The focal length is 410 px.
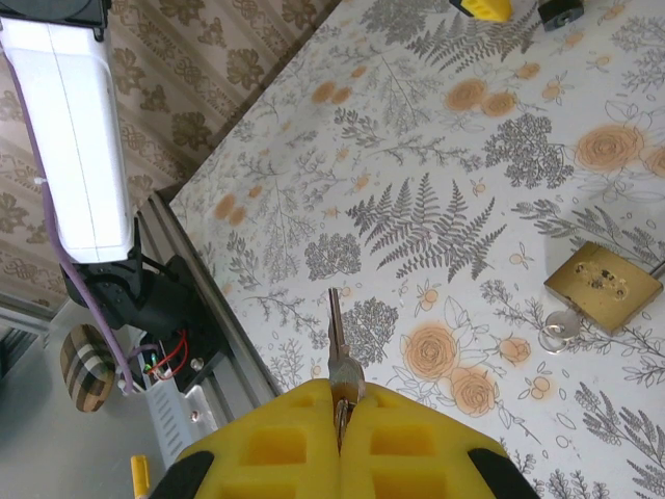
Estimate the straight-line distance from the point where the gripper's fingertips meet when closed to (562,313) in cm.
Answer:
20.7

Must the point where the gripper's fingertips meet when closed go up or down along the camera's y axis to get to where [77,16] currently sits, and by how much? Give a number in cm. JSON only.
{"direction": "up", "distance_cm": 17.4}

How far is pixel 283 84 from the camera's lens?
62.4 centimetres

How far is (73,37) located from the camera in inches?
9.81

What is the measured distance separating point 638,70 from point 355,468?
37.4cm

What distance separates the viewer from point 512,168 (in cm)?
32.5

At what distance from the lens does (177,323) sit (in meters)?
0.44

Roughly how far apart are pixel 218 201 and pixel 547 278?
17.05 inches

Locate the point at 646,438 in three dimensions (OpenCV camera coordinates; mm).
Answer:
(160, 97, 207)

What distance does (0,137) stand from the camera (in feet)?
1.85

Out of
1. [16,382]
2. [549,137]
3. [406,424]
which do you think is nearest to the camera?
[406,424]

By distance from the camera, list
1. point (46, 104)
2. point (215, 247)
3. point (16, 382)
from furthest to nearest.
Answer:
point (16, 382)
point (215, 247)
point (46, 104)

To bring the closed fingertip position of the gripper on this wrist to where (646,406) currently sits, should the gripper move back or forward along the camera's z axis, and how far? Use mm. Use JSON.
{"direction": "forward", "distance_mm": 119}

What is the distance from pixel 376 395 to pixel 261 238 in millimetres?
401

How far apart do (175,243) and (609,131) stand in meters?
0.52

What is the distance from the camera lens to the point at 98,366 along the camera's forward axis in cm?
46.9

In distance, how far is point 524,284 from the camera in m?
0.28

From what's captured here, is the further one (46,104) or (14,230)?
(14,230)

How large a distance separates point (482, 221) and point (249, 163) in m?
0.35

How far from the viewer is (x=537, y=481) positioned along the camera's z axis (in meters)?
0.22

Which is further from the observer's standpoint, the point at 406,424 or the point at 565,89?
the point at 565,89

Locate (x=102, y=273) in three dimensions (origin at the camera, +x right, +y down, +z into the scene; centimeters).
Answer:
(-21.4, 2.3, 37.0)

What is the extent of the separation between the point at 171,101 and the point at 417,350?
58.3 cm

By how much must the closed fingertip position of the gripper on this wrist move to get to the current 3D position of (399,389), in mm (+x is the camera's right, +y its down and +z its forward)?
(45, 66, 200)

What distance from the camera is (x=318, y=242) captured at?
414mm

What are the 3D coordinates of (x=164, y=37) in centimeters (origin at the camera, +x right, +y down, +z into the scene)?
(-26.1, -32.3, 61.4)

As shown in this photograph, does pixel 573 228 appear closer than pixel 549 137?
Yes
